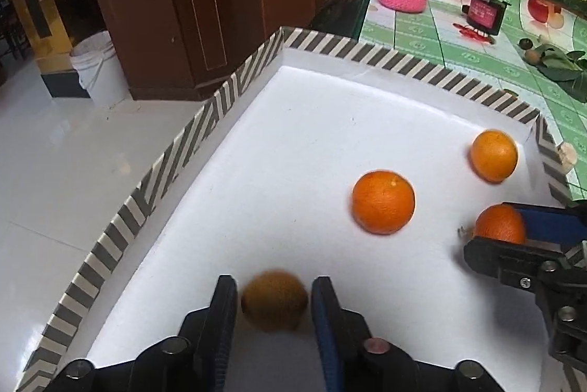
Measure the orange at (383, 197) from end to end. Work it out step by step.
Actual size ≈ 3.1 cm
Endpoints: (383, 170), (383, 234)
Size in pixels = 234 - 170 = 64 px
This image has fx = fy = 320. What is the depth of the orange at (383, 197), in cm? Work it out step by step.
Distance = focal length * actual size / size in pixels = 320 * 3.1 / 64 = 15.5 cm
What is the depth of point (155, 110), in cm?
148.1
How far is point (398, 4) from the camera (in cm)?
36.8
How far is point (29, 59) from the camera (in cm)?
238.6
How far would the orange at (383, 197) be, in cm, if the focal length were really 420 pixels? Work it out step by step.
Distance = focal length * actual size / size in pixels = 420 * 3.1 / 64 = 20.3 cm
